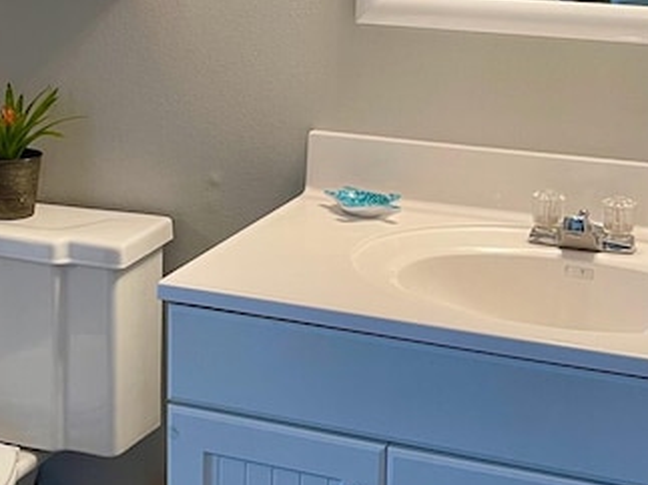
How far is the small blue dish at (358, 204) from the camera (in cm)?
209.2
